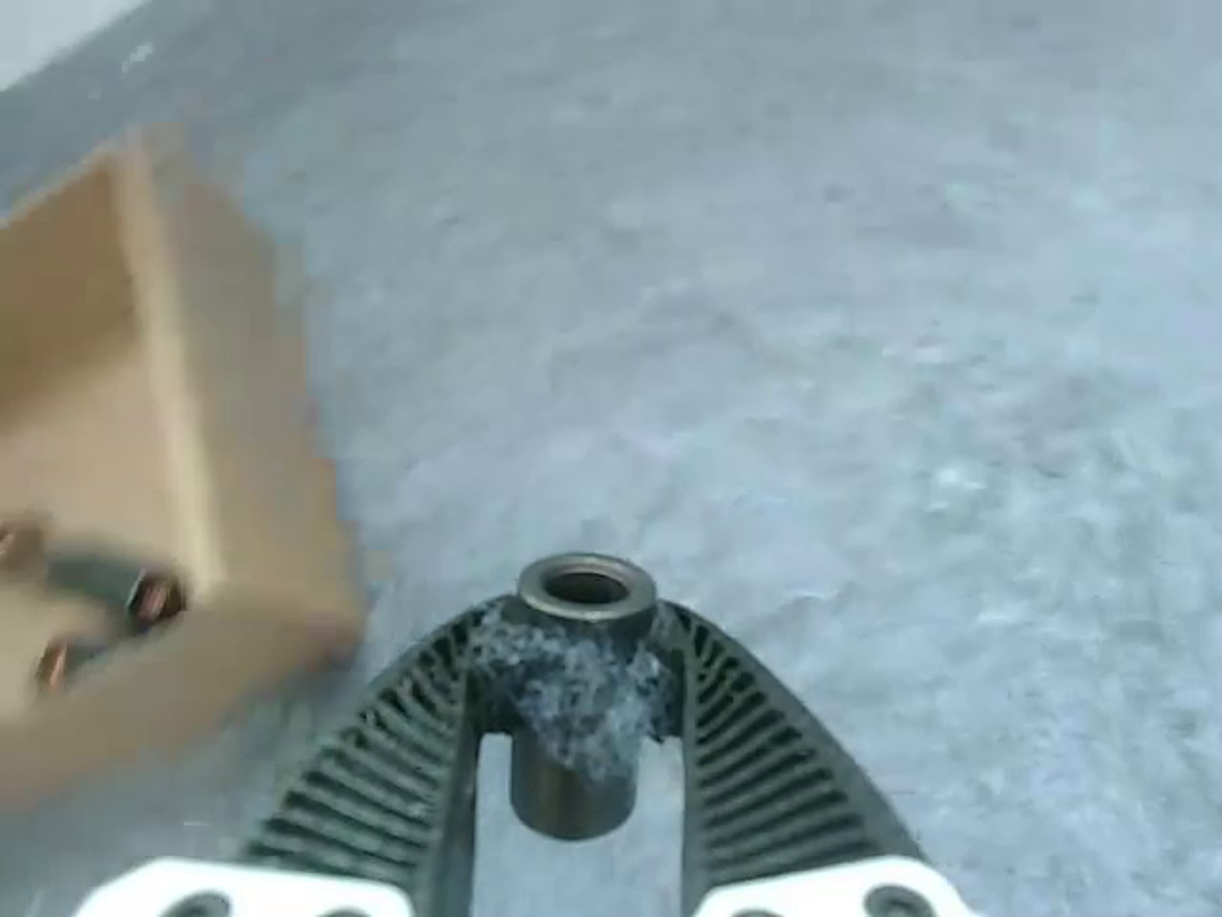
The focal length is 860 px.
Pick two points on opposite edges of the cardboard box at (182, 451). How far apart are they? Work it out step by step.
True size ~ 16.8 cm
Opposite edges: (182, 153), (182, 746)
Apparent size = 746 - 153 = 593 px
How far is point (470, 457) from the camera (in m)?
0.23
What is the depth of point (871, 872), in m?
0.08
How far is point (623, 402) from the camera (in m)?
0.22
